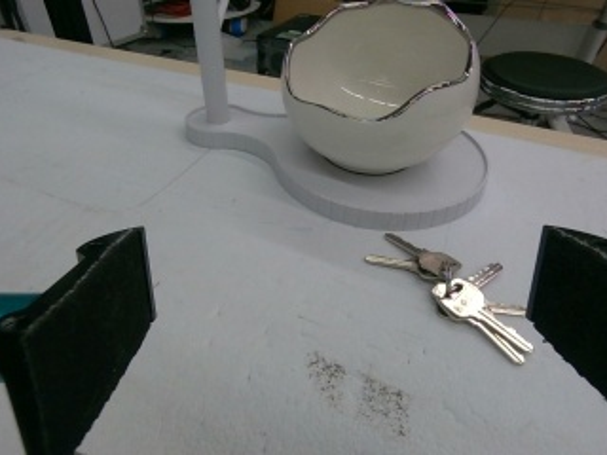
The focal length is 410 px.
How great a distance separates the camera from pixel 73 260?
248mm

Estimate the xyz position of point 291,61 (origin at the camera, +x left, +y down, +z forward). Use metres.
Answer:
(0.009, -0.117, 0.291)

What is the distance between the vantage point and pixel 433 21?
0.28 m

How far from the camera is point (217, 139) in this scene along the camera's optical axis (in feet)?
1.14

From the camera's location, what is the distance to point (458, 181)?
302mm

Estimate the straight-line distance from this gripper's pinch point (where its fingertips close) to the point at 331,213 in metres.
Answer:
0.17

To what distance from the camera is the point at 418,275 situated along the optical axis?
0.25 meters

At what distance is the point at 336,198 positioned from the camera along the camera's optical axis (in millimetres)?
281

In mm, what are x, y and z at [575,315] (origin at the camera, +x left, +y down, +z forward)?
(-53, 17, 81)

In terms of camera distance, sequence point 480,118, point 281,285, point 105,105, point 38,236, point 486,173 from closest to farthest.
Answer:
1. point 281,285
2. point 38,236
3. point 486,173
4. point 105,105
5. point 480,118

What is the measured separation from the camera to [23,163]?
32.6 cm

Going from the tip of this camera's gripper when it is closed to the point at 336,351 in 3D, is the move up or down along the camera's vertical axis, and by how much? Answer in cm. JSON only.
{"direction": "down", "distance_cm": 5.6}

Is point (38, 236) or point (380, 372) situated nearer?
point (380, 372)

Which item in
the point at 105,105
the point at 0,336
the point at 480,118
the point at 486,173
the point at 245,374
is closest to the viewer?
the point at 0,336

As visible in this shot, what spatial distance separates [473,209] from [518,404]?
0.484ft

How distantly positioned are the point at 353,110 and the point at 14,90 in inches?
14.61

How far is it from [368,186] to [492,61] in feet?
3.28

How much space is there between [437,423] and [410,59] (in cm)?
24.9

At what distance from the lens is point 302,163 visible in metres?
0.31

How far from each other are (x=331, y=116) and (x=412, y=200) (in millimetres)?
81

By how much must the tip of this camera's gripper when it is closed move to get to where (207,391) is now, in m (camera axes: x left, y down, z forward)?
(0.051, 0.069, 0.077)

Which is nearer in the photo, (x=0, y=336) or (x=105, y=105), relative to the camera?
(x=0, y=336)

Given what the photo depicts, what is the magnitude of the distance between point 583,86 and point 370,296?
1044 millimetres

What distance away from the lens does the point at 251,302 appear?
0.752 feet

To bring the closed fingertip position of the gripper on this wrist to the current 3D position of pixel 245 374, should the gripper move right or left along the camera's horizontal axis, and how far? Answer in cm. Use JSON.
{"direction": "left", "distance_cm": 3.4}

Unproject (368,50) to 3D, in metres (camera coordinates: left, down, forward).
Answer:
(-0.051, -0.138, 0.321)

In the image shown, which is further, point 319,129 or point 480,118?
point 480,118
